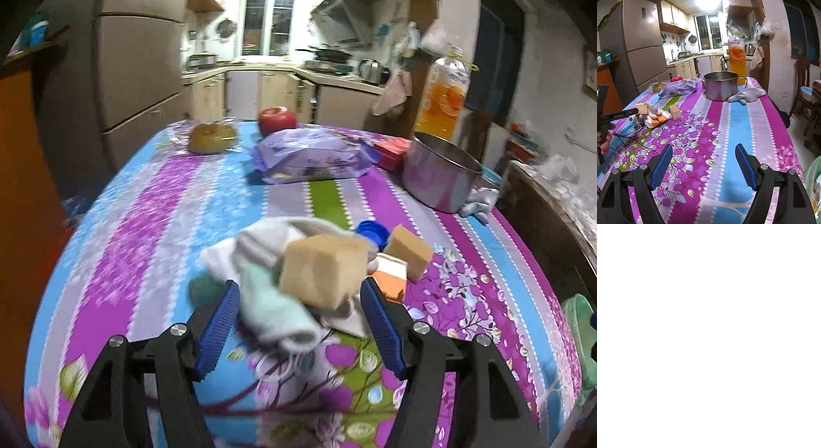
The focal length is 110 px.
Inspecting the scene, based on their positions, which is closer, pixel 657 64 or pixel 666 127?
pixel 666 127

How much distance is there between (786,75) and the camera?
1.117 metres

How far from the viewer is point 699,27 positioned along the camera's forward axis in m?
2.609

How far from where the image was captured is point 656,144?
25.2 centimetres

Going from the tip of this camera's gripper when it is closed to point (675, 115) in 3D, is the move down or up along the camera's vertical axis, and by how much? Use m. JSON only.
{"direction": "up", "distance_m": 0.031}

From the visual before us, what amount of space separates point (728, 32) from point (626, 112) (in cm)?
346.6

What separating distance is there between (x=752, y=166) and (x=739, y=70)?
501 millimetres

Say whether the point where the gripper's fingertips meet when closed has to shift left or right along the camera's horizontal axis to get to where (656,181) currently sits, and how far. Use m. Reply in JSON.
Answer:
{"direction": "left", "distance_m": 0.036}

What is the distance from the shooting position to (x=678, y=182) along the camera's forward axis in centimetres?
16.6

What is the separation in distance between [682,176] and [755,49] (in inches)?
69.07

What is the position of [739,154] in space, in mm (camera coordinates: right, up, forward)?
(32, -45, 102)

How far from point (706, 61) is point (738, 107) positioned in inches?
109.99

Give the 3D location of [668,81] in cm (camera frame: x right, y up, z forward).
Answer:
(-27.0, 20.9, 65.1)

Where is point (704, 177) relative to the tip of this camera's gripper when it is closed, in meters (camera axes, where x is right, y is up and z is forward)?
(-0.004, -0.080, 0.047)

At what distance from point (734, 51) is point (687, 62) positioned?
75.85 inches

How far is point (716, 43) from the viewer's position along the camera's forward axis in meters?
2.937

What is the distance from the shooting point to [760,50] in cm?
108.8

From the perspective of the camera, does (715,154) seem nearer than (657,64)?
Yes

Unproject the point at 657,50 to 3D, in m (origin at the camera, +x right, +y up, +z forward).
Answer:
(-0.577, 0.712, 0.952)

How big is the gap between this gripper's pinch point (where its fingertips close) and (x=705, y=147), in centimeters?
11.5

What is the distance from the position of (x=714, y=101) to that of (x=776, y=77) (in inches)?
49.32

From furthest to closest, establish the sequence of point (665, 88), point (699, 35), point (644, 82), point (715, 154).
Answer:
1. point (699, 35)
2. point (644, 82)
3. point (665, 88)
4. point (715, 154)

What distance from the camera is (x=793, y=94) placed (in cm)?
121.9

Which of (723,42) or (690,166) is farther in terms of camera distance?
(723,42)

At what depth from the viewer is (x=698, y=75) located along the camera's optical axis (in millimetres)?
2999

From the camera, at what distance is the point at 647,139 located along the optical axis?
0.888 feet

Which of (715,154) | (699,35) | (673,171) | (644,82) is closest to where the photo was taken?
(673,171)
